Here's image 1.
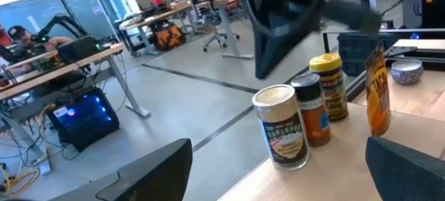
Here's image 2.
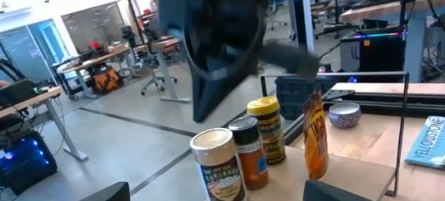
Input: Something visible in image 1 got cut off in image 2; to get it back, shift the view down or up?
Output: down
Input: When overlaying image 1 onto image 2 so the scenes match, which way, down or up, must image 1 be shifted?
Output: down
